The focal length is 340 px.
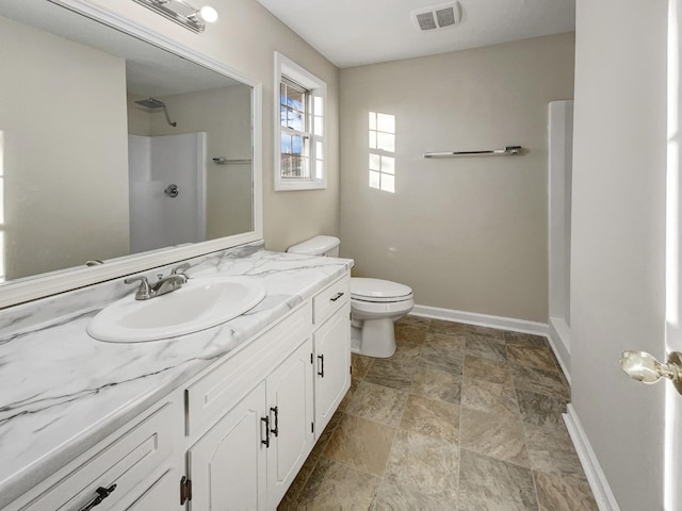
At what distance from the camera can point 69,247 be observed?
108 centimetres

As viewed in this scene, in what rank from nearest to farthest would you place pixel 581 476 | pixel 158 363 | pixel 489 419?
pixel 158 363 < pixel 581 476 < pixel 489 419

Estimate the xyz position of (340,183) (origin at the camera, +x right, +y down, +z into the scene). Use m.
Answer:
(-0.01, -0.68, 3.20)

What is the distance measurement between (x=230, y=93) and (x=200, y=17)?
33 cm

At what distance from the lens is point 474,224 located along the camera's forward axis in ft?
9.12

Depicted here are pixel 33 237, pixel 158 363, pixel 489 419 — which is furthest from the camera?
pixel 489 419

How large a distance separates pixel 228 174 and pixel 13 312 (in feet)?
3.52

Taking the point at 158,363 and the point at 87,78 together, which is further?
the point at 87,78

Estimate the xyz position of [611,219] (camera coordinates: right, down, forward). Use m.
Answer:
(0.93, -0.12, 1.16)

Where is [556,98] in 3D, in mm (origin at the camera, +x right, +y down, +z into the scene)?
(1570, -1143, 2445)

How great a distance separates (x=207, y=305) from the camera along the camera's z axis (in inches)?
51.1

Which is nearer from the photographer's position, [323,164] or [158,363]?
[158,363]

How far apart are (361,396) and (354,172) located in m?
1.99

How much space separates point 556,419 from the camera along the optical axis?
170cm

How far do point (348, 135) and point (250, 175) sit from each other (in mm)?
1481

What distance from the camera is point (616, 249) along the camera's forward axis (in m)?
1.11

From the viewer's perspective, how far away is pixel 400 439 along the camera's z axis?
159cm

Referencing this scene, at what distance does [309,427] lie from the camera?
1345 mm

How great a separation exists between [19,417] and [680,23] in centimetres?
125

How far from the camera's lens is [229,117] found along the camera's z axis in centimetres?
174

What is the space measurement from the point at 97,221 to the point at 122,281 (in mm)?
220

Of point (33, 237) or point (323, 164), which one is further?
point (323, 164)

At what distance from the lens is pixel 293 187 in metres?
2.36
